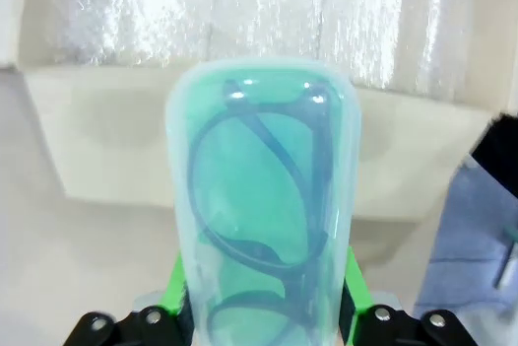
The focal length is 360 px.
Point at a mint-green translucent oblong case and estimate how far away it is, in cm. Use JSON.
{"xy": [264, 130], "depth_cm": 10.4}
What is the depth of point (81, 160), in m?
0.246
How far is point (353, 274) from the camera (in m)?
0.126
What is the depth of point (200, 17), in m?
0.275
